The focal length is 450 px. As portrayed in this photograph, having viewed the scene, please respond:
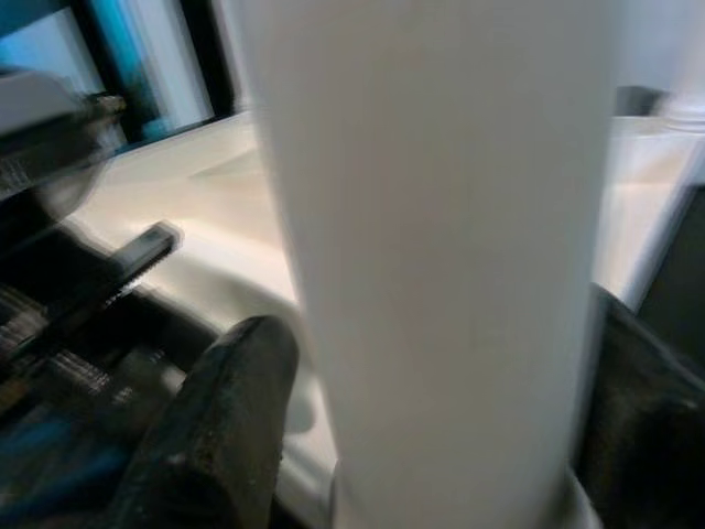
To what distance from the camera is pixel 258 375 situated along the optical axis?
0.235 ft

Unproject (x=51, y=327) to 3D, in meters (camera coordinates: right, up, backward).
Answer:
(-0.080, -0.018, -0.118)

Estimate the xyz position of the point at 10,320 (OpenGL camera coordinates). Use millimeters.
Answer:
(-86, -15, -112)

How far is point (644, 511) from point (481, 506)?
0.071ft

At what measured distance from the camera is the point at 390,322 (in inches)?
2.32

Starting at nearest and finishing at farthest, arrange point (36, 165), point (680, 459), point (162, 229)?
point (680, 459), point (36, 165), point (162, 229)

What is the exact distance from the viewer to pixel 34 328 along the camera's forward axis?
0.12m

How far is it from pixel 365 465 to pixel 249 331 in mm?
30

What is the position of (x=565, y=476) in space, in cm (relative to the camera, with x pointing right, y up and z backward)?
(3.3, -3.4, -6.9)

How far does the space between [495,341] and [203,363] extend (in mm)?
45

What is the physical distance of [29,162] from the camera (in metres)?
0.11

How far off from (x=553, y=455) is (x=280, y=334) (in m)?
0.05

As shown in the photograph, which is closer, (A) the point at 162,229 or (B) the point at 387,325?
(B) the point at 387,325

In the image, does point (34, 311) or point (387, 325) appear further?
point (34, 311)

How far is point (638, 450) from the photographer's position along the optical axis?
0.06 m

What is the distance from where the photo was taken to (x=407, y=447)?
6.5 cm

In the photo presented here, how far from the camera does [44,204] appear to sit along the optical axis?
0.12 meters

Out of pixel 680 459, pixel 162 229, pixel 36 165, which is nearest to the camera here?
pixel 680 459

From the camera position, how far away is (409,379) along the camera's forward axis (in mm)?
61

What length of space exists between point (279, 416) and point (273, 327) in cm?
1.6

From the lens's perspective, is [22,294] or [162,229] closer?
[22,294]

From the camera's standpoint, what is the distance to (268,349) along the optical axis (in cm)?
7.7

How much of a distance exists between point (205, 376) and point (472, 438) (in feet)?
0.13
